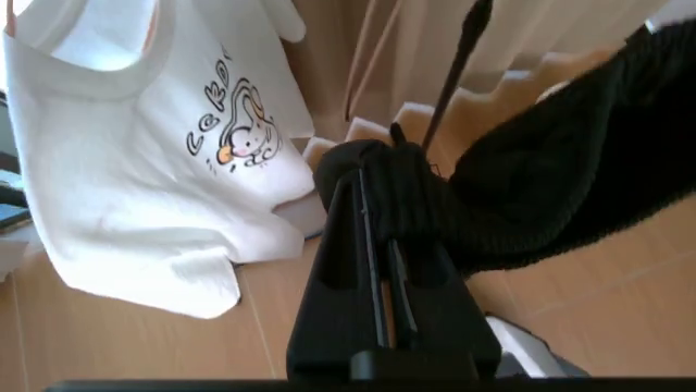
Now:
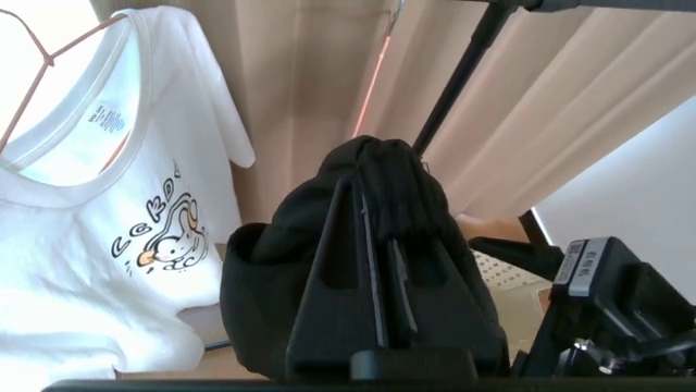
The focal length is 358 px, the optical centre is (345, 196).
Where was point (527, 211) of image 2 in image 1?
[640, 27]
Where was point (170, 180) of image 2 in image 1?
[221, 62]
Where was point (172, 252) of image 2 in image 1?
[247, 144]
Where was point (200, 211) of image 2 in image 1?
[262, 99]
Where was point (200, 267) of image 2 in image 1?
[280, 159]
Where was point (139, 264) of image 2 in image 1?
[220, 161]
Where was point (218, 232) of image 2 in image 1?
[286, 123]
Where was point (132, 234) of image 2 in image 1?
[202, 129]
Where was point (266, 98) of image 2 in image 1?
out of view
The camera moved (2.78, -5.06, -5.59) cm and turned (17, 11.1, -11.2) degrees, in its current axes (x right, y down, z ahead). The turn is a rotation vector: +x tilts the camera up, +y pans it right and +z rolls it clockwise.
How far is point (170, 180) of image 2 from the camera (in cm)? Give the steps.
In image 1: (221, 62)
Lens distortion: small
With the camera's turn undone = (221, 62) rotated by (-17, -11.1, 11.2) degrees = (169, 140)
Parallax in y = 140 - 180 = -40 px
Pixels from centre = 140 - 196 = -56 px
Depth = (focal length * move down - pixels from centre * move ahead) / parallax = (358 * (-5.06) - (-56) * (-5.59)) / (-40) = (-1811.48 - 313.04) / (-40) = -2124.52 / (-40) = 53.1 cm
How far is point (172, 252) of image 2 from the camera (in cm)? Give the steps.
In image 1: (247, 144)
Lens distortion: small
With the camera's turn undone = (247, 144) rotated by (-17, -11.1, 11.2) degrees = (171, 224)
Parallax in y = 224 - 252 = -28 px
Pixels from centre = 224 - 196 = 28 px
Depth = (focal length * move down - pixels from centre * move ahead) / parallax = (358 * (-5.06) - 28 * (-5.59)) / (-28) = (-1811.48 - (-156.52)) / (-28) = -1654.96 / (-28) = 59.1 cm
